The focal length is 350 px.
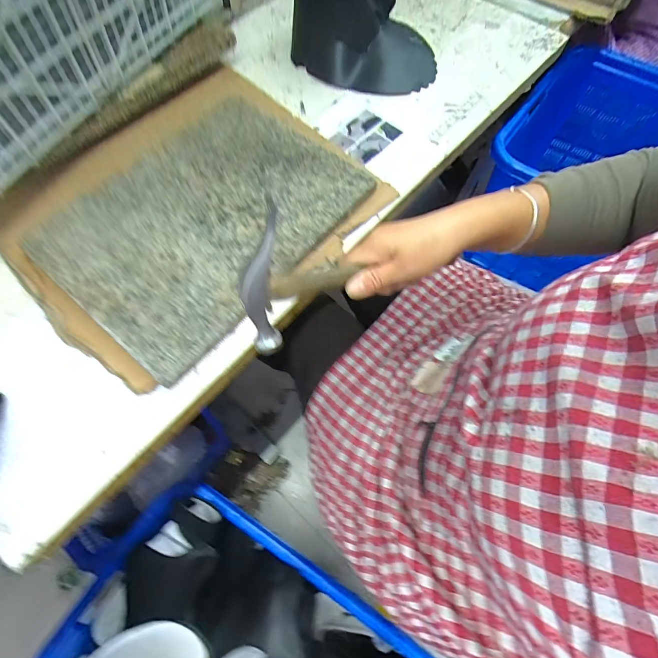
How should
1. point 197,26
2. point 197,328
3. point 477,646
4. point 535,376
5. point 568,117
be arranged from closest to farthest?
point 535,376, point 477,646, point 197,328, point 197,26, point 568,117

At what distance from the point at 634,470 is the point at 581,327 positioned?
3.59 inches

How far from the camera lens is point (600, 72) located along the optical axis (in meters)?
0.90

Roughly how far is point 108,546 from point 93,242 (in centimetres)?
77.6

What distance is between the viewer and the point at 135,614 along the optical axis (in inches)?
23.51

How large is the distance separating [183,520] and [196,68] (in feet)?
2.66

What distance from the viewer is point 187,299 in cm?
42.4

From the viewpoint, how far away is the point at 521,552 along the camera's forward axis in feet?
0.61

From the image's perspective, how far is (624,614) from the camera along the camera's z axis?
0.452ft

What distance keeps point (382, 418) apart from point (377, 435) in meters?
0.02

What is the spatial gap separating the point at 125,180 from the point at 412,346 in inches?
18.83

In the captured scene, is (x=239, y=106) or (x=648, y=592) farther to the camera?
(x=239, y=106)

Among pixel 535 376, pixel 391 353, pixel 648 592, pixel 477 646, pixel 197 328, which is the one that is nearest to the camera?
pixel 648 592

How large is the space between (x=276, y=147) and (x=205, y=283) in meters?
0.25

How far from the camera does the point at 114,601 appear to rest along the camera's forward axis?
0.65m

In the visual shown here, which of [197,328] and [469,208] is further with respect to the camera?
[197,328]

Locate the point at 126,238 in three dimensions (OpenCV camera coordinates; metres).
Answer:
(-0.268, -0.120, 0.459)

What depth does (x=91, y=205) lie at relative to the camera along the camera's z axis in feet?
1.58

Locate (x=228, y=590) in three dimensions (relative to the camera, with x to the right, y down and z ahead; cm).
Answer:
(-18.7, 48.9, 64.5)

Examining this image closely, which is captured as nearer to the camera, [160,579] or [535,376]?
[535,376]

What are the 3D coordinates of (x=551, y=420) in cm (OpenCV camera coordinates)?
(12.9, 5.3, 20.0)

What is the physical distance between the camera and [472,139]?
24.27 inches

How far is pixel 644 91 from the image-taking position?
2.970 ft
